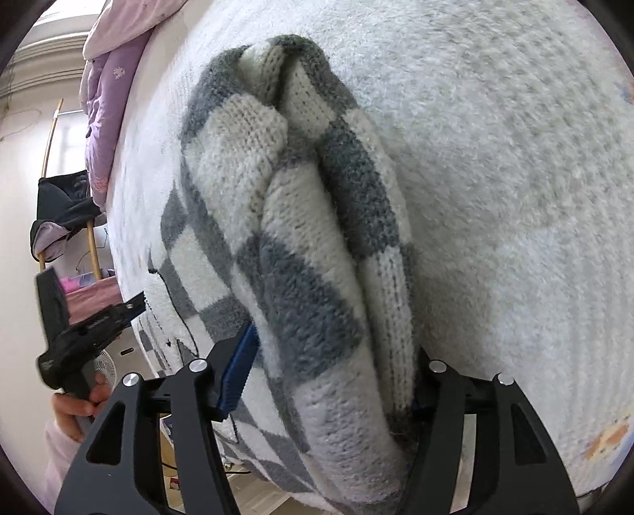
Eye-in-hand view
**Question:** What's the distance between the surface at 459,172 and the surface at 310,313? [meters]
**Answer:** 0.066 meters

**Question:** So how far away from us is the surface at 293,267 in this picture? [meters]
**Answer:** 0.059 meters

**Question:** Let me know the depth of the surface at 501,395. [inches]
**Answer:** 2.0 inches

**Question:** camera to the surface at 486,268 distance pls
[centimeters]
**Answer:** 7.0 centimeters

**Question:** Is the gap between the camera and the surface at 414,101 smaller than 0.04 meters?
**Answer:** No

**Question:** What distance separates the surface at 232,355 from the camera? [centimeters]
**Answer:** 8.2 centimeters

